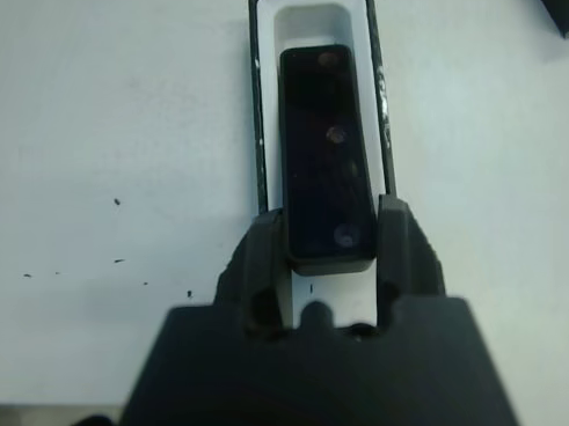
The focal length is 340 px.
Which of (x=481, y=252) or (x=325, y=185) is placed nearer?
(x=325, y=185)

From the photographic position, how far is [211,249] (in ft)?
0.463

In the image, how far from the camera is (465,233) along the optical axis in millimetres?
132

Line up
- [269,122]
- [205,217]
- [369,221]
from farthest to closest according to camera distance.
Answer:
1. [205,217]
2. [269,122]
3. [369,221]

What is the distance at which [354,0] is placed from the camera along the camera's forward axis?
0.131 meters

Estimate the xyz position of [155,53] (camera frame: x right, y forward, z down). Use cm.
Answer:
(-5.5, 16.0, -6.9)

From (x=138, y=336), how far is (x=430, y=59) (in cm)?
16.6

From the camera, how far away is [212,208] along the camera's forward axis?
144 mm

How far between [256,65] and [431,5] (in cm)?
9.0

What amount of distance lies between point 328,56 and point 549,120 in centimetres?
10.1

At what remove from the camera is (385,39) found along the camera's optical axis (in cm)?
15.1

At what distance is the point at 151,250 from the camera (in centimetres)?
14.3

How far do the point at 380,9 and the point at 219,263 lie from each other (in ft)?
0.435

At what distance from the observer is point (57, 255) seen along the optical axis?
147 millimetres

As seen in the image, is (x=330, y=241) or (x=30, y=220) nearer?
(x=330, y=241)

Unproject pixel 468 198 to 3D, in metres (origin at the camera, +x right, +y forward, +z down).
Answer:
(0.076, 0.135, -0.006)

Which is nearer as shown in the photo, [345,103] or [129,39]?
[345,103]

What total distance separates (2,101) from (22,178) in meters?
0.037

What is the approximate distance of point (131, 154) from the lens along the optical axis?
15.2 centimetres

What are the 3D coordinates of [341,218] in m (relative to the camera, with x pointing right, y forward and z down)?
(0.018, 0.106, 0.002)

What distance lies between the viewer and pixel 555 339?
12.2 cm

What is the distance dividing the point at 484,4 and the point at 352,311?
0.152 m

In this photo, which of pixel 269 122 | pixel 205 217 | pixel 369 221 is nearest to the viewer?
pixel 369 221
